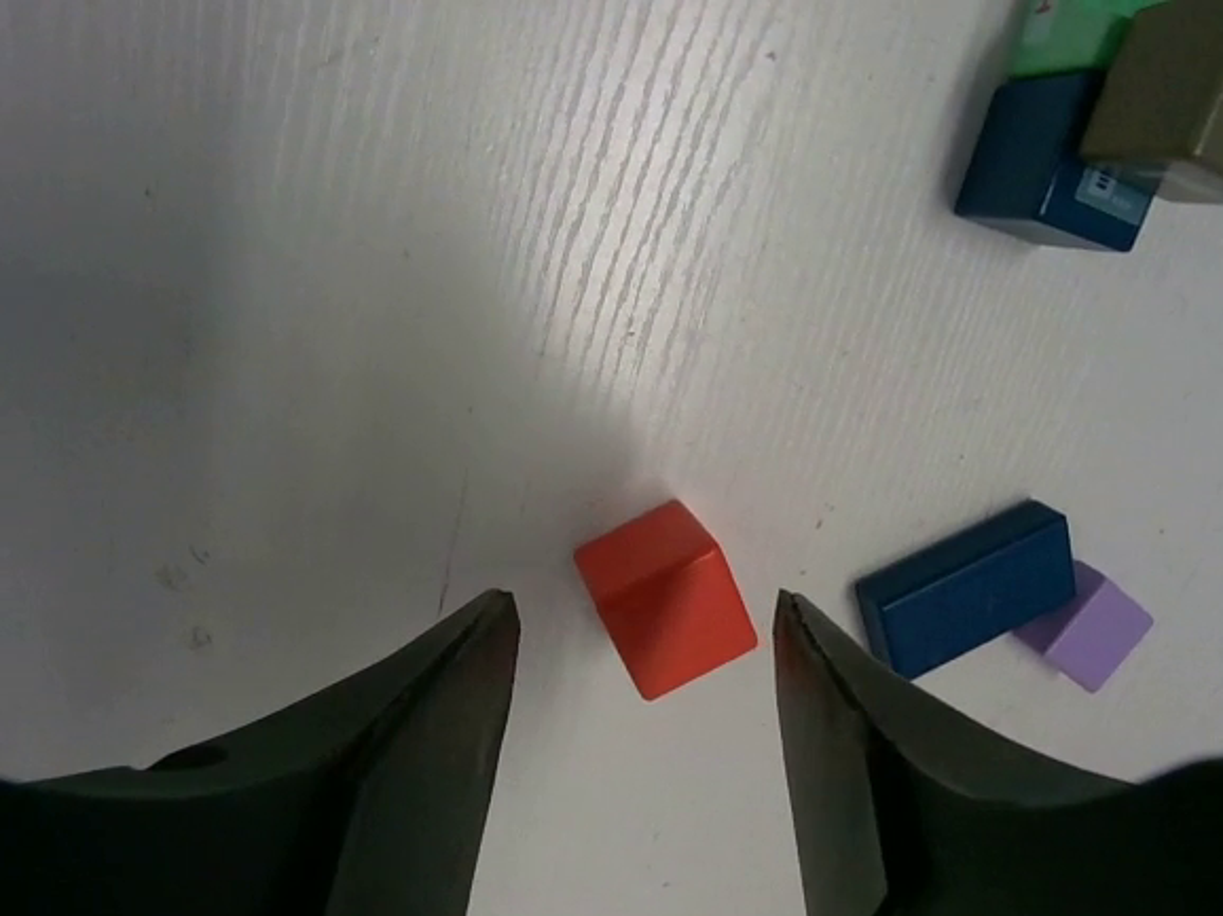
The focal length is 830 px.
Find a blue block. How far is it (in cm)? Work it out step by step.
Pixel: (995, 576)
Edge pixels: (868, 638), (1070, 541)
Apparent size = √((1070 − 868)² + (638 − 541)²) = 224 px
Actual size ≈ 6.3 cm
Depth = focal length × actual size / apparent size = 830 × 6.3 / 224 = 23.3 cm
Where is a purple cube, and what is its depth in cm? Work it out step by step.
Pixel: (1088, 635)
Edge pixels: (1054, 665), (1118, 588)
Apparent size = √((1118 − 1054)² + (665 − 588)²) = 100 px
Actual size ≈ 2.9 cm
Depth = focal length × actual size / apparent size = 830 × 2.9 / 100 = 24.1 cm
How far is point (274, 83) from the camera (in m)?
0.150
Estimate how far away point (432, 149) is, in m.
0.161
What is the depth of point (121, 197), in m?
0.149
